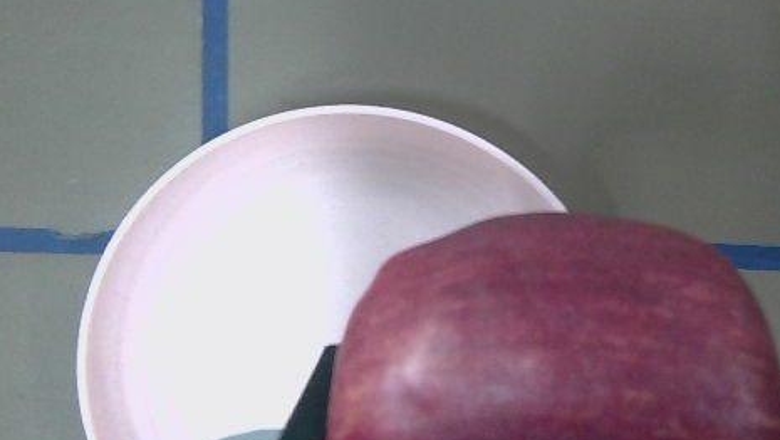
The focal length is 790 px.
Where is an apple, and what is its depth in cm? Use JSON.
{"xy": [561, 412], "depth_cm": 10.2}
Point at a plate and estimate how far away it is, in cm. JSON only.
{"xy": [240, 266], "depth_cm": 29.8}
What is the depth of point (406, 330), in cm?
11.1
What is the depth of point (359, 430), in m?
0.11
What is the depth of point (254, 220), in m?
0.29
